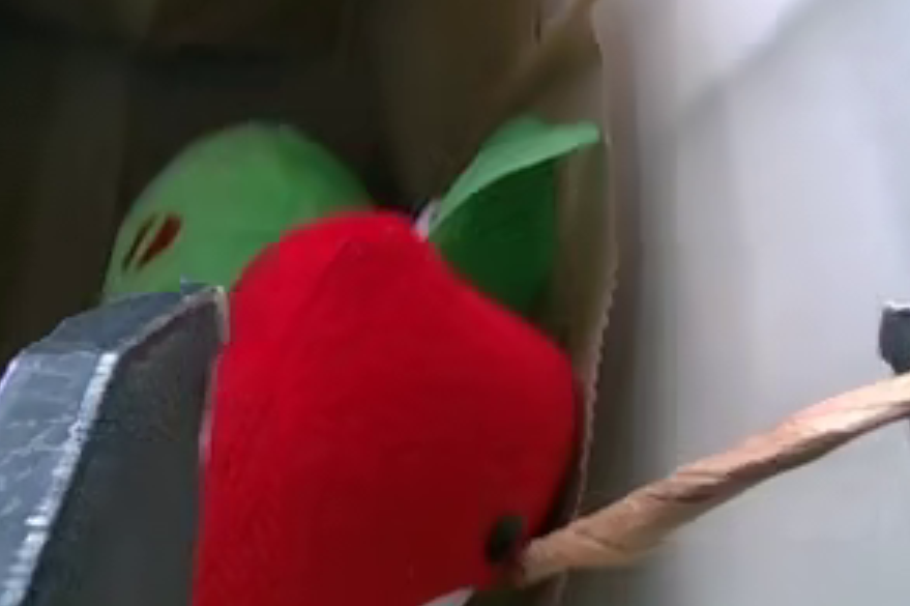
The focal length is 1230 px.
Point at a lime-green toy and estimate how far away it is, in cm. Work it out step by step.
Location: (231, 212)
Endpoints: (108, 273), (327, 149)
Apparent span = √((327 − 108)² + (273 − 149)²) = 252 px
True span ≈ 4.7 cm
Distance = focal length × true span ÷ apparent span = 1230 × 4.7 ÷ 252 = 22.9 cm
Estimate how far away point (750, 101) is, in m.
0.17
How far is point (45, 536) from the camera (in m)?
0.06
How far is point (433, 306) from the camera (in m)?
0.14
